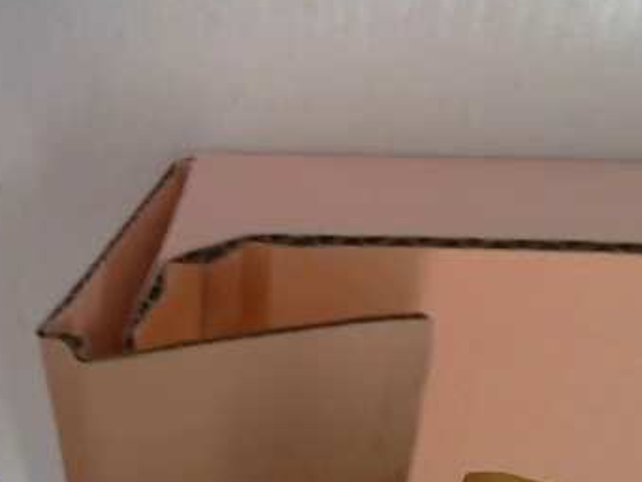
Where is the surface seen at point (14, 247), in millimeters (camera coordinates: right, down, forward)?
(-51, 1, 117)

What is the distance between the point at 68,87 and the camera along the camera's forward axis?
0.339ft

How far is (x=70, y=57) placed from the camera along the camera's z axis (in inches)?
3.98

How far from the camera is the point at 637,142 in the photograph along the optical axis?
0.109m

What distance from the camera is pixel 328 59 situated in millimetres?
102

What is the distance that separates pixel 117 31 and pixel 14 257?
4.3 centimetres

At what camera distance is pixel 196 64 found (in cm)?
10.2

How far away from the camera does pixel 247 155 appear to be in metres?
0.108

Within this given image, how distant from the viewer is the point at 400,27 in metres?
0.100

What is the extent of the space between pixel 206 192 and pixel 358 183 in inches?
0.81

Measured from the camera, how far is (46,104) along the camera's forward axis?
0.105 meters

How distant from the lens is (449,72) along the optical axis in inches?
4.08

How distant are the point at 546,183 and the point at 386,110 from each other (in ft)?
0.077

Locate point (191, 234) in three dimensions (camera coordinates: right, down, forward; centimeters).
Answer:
(-1.6, -0.1, 8.7)

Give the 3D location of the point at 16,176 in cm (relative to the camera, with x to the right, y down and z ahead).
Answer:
(-4.8, -1.0, 11.0)
